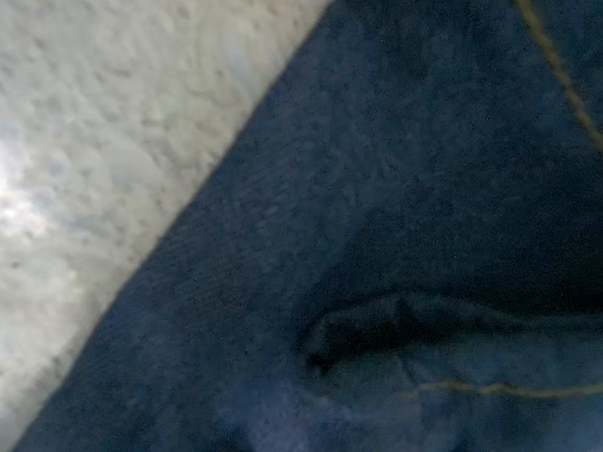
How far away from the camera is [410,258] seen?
0.258 feet

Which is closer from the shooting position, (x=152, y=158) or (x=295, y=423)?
(x=152, y=158)

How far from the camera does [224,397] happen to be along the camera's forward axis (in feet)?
0.274

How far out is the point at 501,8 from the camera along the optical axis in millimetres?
62

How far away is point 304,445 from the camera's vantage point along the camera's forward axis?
9.2 centimetres

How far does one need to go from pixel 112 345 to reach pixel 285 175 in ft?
0.131

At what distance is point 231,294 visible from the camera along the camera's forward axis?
7.5 centimetres

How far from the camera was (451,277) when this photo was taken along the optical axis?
0.082 metres

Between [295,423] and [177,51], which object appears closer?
[177,51]

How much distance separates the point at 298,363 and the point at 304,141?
0.040 meters

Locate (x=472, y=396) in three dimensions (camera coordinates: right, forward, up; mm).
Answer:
(39, 92, -37)

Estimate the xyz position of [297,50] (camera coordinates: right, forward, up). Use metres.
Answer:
(0.000, 0.062, 0.023)

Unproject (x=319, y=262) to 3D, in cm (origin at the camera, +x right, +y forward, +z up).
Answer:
(0.3, 7.5, -0.6)

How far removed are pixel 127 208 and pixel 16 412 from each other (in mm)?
41

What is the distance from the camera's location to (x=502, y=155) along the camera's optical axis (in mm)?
72

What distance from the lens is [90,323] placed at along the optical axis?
0.074 metres

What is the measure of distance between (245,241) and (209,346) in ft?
0.067

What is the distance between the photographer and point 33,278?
0.069m

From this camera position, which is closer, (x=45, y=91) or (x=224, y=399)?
(x=45, y=91)

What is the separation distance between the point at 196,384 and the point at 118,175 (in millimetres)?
39
